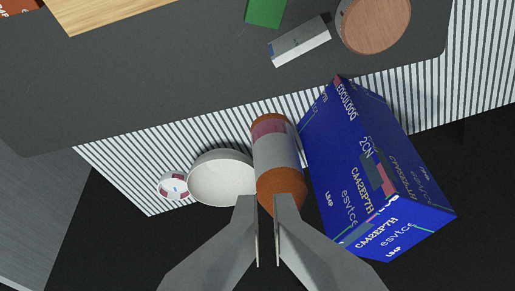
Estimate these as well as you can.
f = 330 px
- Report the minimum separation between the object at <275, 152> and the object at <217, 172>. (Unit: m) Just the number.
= 0.013
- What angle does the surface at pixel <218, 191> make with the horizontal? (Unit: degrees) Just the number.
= 61
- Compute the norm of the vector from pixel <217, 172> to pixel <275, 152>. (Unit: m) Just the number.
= 0.180
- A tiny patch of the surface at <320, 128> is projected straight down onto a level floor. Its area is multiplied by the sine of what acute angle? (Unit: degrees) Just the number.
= 0
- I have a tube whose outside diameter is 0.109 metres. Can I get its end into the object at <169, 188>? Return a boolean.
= false
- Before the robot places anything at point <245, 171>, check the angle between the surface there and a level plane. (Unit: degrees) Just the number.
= 45
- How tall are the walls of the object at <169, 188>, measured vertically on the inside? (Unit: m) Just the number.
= 0.017
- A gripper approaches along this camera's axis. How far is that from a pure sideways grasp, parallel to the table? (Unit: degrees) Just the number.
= 47
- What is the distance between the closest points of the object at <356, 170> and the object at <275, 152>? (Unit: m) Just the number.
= 0.008
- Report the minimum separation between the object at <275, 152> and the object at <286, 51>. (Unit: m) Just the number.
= 0.106
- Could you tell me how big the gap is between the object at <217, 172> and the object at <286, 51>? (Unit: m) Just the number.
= 0.163
